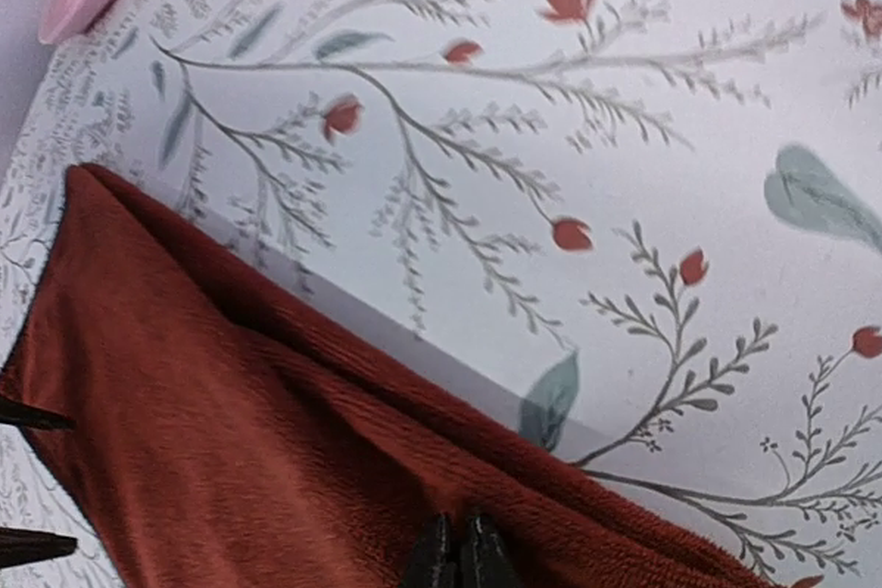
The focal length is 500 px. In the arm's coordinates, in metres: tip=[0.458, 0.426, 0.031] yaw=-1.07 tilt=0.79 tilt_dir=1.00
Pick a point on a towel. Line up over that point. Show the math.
Towel: at (259, 466)
Going straight down, the gripper lands at: (482, 517)
Error right in the image ≈ -0.059 m
Error up in the image ≈ 0.008 m
Image right, in the arm's axes = (cos(yaw), sin(yaw)) = (cos(-1.07), sin(-1.07)) = (0.480, -0.877)
Image up, in the arm's axes = (-sin(yaw), cos(yaw)) = (0.877, 0.480)
Move = error right * image right + error up * image up = -0.059 * (0.480, -0.877) + 0.008 * (0.877, 0.480) = (-0.021, 0.056) m
Goal = tip + move = (0.458, 0.426) + (-0.021, 0.056) = (0.437, 0.482) m
Length of the move = sqrt((-0.021)^2 + 0.056^2) = 0.060 m
Lined up before moving (within 0.02 m)? 0.060 >= 0.02, so no
